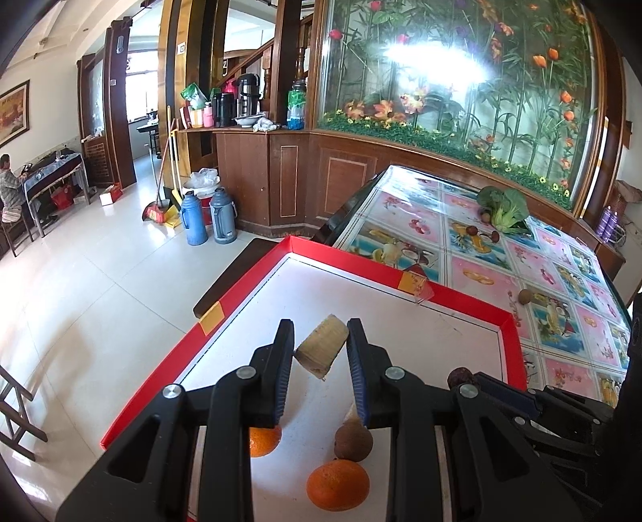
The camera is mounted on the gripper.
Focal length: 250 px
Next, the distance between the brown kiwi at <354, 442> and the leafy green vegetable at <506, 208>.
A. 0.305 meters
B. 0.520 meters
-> B. 0.520 meters
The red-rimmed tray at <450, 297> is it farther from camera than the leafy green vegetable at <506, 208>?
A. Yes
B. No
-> B. No
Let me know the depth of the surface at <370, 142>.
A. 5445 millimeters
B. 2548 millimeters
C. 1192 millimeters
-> C. 1192 millimeters
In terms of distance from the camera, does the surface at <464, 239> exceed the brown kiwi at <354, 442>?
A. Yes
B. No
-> A. Yes
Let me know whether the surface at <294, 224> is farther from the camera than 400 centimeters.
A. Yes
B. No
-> B. No
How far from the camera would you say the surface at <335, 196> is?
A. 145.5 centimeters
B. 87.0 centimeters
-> A. 145.5 centimeters
